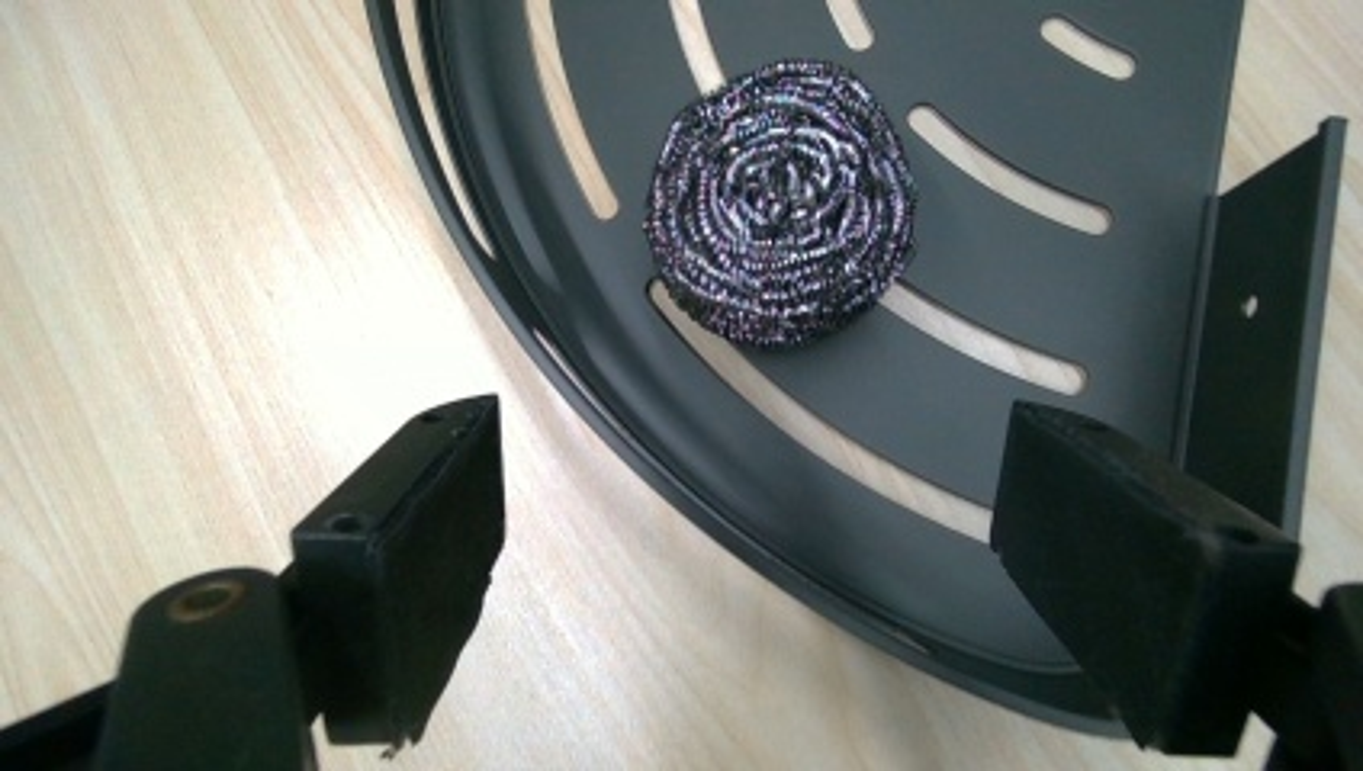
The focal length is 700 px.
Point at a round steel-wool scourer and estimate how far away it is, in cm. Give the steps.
Location: (779, 226)
Endpoints: (658, 261), (902, 153)
Apparent size = √((902 - 658)² + (261 - 153)²) = 267 px
Physical size ≈ 5.5 cm
Distance = focal length × physical size / apparent size = 700 × 5.5 / 267 = 14.4 cm
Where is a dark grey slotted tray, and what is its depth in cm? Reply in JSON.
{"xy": [1123, 297], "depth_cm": 17.1}
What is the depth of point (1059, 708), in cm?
13.6
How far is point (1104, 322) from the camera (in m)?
0.170
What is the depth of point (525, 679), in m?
0.178
